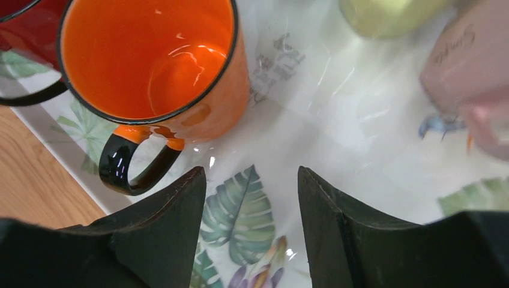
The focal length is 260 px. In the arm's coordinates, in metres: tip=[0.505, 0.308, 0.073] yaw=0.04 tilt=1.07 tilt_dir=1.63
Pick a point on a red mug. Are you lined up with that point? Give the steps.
Red mug: at (30, 17)
Spot straight below the gripper: (247, 177)
Error right in the image ≈ -0.103 m
Error up in the image ≈ 0.076 m
Image right, in the arm's axes = (cos(yaw), sin(yaw)) = (cos(0.04), sin(0.04)) = (0.999, 0.040)
Image up, in the arm's axes = (-sin(yaw), cos(yaw)) = (-0.040, 0.999)
Move = error right × image right + error up × image up = -0.103 × (0.999, 0.040) + 0.076 × (-0.040, 0.999) = (-0.106, 0.072) m
New position = tip + move = (0.505, 0.308) + (-0.106, 0.072) = (0.399, 0.380) m
Length of the move = √((-0.106)² + 0.072²) = 0.128 m
Lined up (within 0.02 m)? 0.128 ≥ 0.02, so no
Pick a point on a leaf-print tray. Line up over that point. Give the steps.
Leaf-print tray: at (340, 106)
Spot straight below the gripper: (247, 177)
Error right in the image ≈ 0.071 m
Error up in the image ≈ 0.052 m
Image right, in the arm's axes = (cos(yaw), sin(yaw)) = (cos(0.04), sin(0.04)) = (0.999, 0.040)
Image up, in the arm's axes = (-sin(yaw), cos(yaw)) = (-0.040, 0.999)
Move = error right × image right + error up × image up = 0.071 × (0.999, 0.040) + 0.052 × (-0.040, 0.999) = (0.069, 0.055) m
New position = tip + move = (0.505, 0.308) + (0.069, 0.055) = (0.574, 0.363) m
Length of the move = √(0.069² + 0.055²) = 0.088 m
Already lined up (within 0.02 m)? 0.088 ≥ 0.02, so no
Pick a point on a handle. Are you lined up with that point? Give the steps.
Handle: at (128, 136)
Spot straight below the gripper: (247, 177)
Error right in the image ≈ -0.051 m
Error up in the image ≈ 0.015 m
Image right, in the arm's axes = (cos(yaw), sin(yaw)) = (cos(0.04), sin(0.04)) = (0.999, 0.040)
Image up, in the arm's axes = (-sin(yaw), cos(yaw)) = (-0.040, 0.999)
Move = error right × image right + error up × image up = -0.051 × (0.999, 0.040) + 0.015 × (-0.040, 0.999) = (-0.052, 0.013) m
New position = tip + move = (0.505, 0.308) + (-0.052, 0.013) = (0.453, 0.321) m
Length of the move = √((-0.052)² + 0.013²) = 0.054 m
Lined up (within 0.02 m)? 0.054 ≥ 0.02, so no
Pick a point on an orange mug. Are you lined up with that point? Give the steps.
Orange mug: at (152, 63)
Spot straight below the gripper: (247, 177)
Error right in the image ≈ -0.066 m
Error up in the image ≈ 0.081 m
Image right, in the arm's axes = (cos(yaw), sin(yaw)) = (cos(0.04), sin(0.04)) = (0.999, 0.040)
Image up, in the arm's axes = (-sin(yaw), cos(yaw)) = (-0.040, 0.999)
Move = error right × image right + error up × image up = -0.066 × (0.999, 0.040) + 0.081 × (-0.040, 0.999) = (-0.069, 0.078) m
New position = tip + move = (0.505, 0.308) + (-0.069, 0.078) = (0.436, 0.386) m
Length of the move = √((-0.069)² + 0.078²) = 0.104 m
Lined up (within 0.02 m)? 0.104 ≥ 0.02, so no
